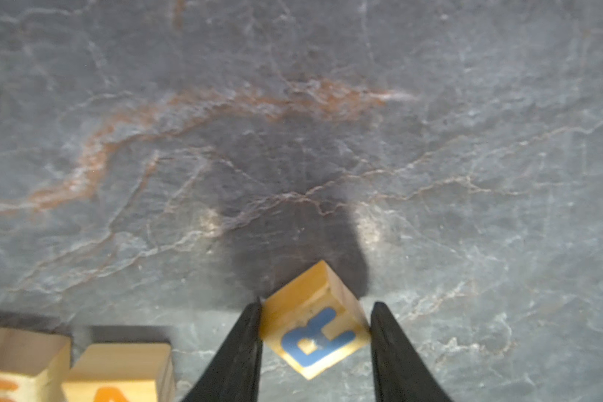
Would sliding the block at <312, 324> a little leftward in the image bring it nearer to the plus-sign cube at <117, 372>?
Yes.
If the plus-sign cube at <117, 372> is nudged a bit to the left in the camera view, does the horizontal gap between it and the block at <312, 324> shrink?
No.
